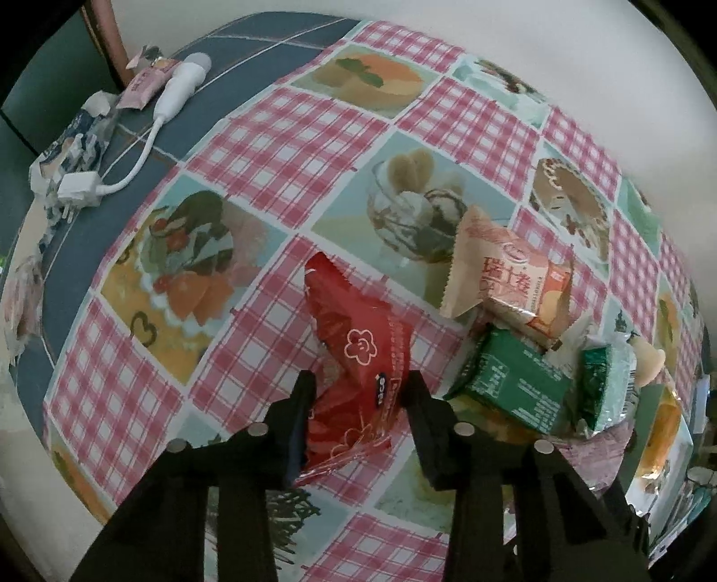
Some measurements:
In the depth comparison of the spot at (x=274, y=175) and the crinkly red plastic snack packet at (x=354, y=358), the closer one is the crinkly red plastic snack packet at (x=354, y=358).
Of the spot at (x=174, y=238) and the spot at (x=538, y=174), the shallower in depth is the spot at (x=174, y=238).
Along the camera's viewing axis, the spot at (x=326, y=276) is 105 millimetres out.
